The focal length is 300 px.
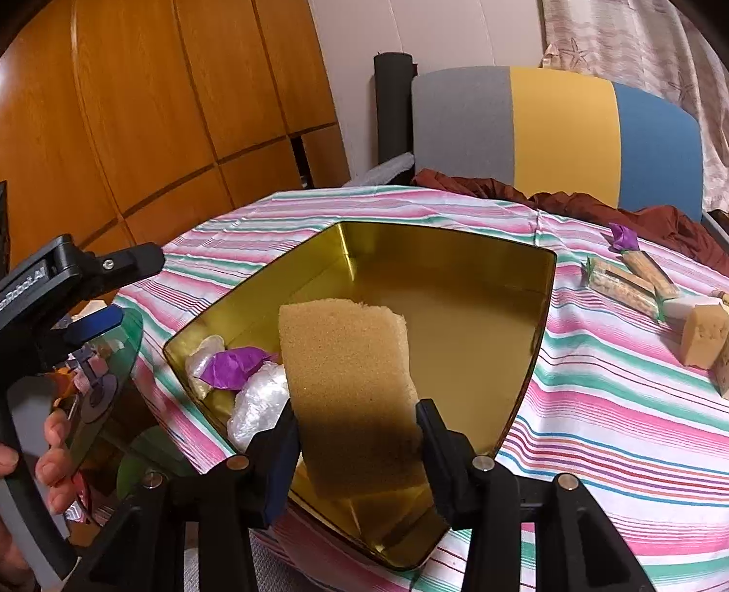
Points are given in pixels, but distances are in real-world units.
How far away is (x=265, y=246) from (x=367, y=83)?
3.858ft

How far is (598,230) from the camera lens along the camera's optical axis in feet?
1.213

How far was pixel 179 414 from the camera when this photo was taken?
0.232 meters

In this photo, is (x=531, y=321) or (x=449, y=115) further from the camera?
(x=449, y=115)

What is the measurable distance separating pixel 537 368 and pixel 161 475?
0.813ft

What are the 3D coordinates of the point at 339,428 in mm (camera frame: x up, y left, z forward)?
(-49, 9, 103)

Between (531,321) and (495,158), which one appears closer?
(531,321)

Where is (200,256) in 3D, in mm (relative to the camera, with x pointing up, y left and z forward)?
(93, 354, 575)

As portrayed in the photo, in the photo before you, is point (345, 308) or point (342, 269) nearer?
point (345, 308)

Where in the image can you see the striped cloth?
[608, 424]

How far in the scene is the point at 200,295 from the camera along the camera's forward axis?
1.376 ft

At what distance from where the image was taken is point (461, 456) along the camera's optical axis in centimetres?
7.7

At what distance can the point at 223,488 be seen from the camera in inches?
2.31

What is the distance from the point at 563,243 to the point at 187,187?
1013 mm

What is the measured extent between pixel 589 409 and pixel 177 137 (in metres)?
1.122

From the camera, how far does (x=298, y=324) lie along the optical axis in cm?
10.9

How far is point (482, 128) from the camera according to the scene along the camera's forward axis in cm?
85.1

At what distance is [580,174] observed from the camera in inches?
28.25
